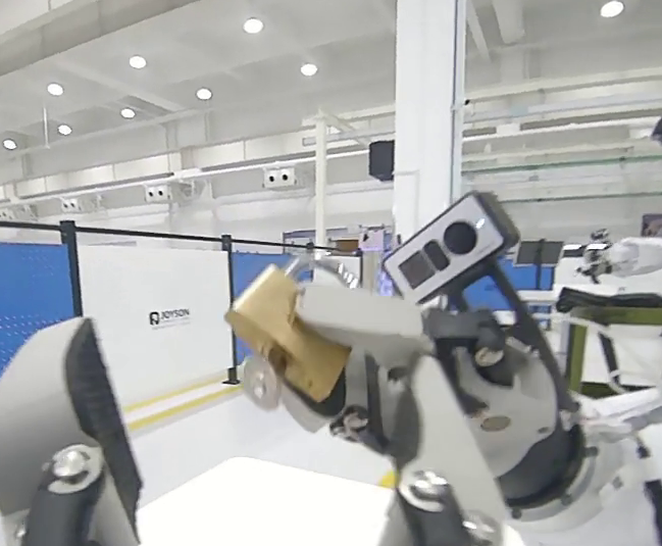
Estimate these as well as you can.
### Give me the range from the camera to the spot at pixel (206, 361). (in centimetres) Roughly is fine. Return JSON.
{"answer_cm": 355}

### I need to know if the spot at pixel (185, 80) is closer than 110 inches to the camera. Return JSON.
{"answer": false}

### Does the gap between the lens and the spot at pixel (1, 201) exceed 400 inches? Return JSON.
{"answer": false}

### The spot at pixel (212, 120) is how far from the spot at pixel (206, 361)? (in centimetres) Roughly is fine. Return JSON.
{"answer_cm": 475}

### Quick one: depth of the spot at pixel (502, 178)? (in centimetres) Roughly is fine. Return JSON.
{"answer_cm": 669}

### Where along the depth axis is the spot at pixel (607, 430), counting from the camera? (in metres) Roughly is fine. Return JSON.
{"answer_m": 0.26}

